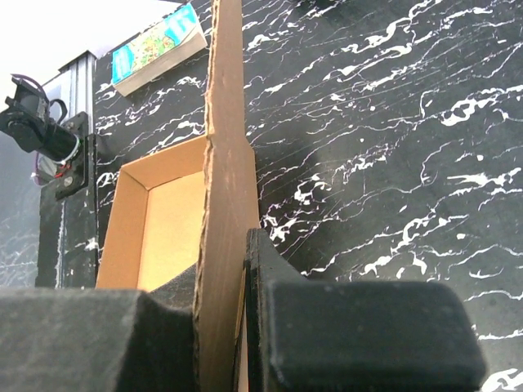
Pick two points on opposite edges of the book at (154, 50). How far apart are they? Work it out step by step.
Actual span ≈ 20.1 cm
Edge pixels: (112, 77), (198, 23)
Span in pixels = sqrt((198 - 112)^2 + (77 - 23)^2) = 102 px
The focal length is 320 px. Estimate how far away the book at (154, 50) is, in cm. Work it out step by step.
Distance = focal length * actual span / span in pixels = 320 * 20.1 / 102 = 63.1 cm
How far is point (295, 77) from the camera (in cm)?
48.3
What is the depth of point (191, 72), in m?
0.586
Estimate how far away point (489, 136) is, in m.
0.341
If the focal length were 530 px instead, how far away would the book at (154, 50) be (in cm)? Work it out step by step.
Distance = focal length * actual span / span in pixels = 530 * 20.1 / 102 = 104.4 cm
